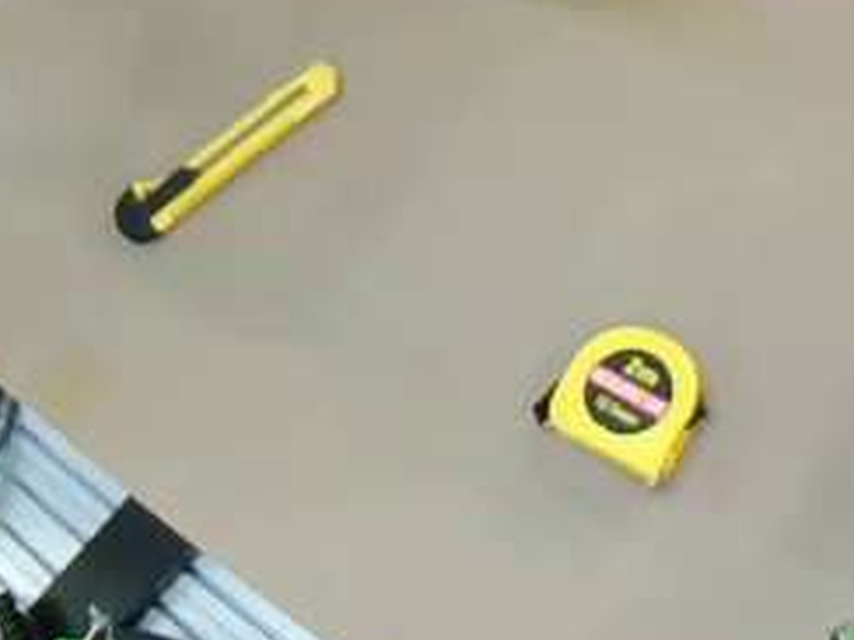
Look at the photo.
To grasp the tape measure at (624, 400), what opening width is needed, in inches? Roughly 2.4 inches.
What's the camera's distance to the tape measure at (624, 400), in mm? 535 millimeters or so.
